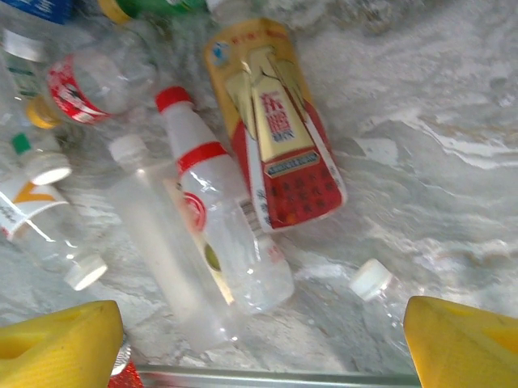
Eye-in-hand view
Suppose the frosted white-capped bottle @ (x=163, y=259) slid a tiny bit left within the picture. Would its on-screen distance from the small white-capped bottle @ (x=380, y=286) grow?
Yes.
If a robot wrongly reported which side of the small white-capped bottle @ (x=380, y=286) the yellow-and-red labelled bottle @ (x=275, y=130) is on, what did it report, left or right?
Right.
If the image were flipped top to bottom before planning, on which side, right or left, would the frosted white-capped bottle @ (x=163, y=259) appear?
Left.
